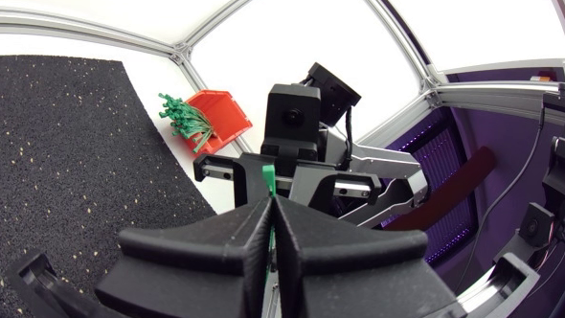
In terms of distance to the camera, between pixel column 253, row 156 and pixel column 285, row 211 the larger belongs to pixel column 253, row 156.
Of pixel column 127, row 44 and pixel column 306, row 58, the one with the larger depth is pixel column 306, row 58.
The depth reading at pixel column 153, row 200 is 32.2 cm.
